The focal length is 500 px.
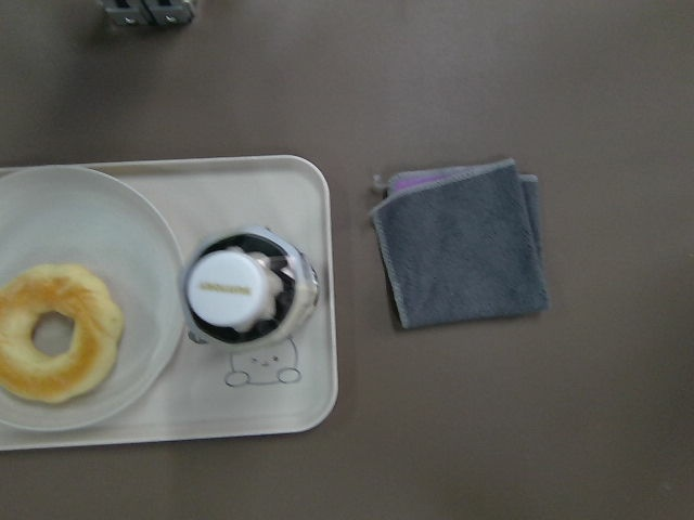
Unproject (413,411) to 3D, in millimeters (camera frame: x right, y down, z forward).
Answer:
(53, 124, 406)

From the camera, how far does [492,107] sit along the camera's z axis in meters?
0.424

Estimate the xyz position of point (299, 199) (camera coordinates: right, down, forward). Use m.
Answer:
(-0.040, -0.048, 0.413)

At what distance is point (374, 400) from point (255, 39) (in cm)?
31.6

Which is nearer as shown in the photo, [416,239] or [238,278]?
[238,278]

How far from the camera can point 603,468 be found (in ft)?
1.338

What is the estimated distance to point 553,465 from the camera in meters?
0.407

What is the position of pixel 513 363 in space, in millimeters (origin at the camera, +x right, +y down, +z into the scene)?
(135, 86, 411)

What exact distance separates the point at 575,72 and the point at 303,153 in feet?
0.798

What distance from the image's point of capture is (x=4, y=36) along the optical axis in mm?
415

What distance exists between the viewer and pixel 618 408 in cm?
41.1

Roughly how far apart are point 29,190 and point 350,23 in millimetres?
293

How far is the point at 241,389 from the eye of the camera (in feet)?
1.316

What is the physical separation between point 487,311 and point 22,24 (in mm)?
452

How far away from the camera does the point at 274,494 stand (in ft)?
1.306

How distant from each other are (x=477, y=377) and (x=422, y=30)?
0.968ft

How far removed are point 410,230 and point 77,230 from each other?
26.8cm

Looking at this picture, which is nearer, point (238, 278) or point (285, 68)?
point (238, 278)

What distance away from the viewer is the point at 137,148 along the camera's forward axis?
0.412 m

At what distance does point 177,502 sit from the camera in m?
0.395
